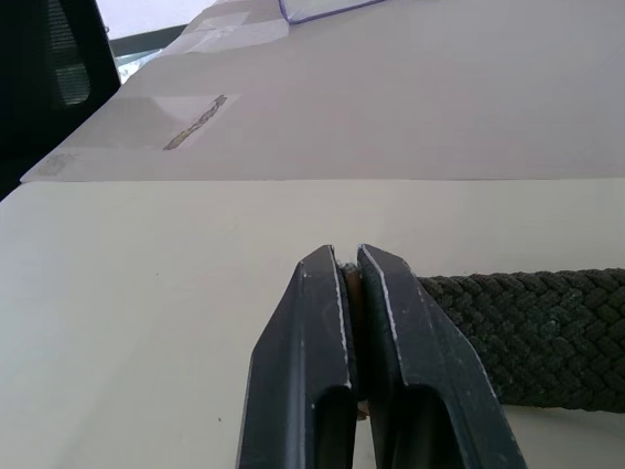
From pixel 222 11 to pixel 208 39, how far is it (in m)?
0.068

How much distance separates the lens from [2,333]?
162 mm

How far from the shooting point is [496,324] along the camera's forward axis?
10.3 centimetres

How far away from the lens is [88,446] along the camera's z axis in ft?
0.389

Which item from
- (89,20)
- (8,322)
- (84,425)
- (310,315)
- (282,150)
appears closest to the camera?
(310,315)

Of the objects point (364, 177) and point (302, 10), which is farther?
point (302, 10)

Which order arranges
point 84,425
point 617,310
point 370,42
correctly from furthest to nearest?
point 370,42 > point 84,425 > point 617,310

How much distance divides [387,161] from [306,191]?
0.115 feet

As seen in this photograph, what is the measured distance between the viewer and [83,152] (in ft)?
0.875

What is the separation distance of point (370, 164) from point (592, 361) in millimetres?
109

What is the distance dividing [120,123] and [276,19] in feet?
0.506

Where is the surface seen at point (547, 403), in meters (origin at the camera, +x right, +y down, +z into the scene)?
(0.051, 0.037, 0.094)

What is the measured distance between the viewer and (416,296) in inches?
2.81

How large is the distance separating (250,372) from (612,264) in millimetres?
98

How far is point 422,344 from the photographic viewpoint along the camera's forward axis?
0.204ft

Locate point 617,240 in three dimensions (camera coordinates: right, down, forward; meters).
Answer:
(0.083, 0.001, 0.117)

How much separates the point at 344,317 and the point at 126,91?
1.049 ft

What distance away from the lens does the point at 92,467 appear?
4.47 inches

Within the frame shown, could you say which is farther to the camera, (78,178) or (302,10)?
(302,10)

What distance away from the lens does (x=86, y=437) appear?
120mm

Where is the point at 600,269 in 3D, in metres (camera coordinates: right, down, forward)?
(0.073, 0.009, 0.110)

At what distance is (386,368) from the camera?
6.1 centimetres

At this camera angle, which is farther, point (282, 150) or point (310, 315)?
point (282, 150)
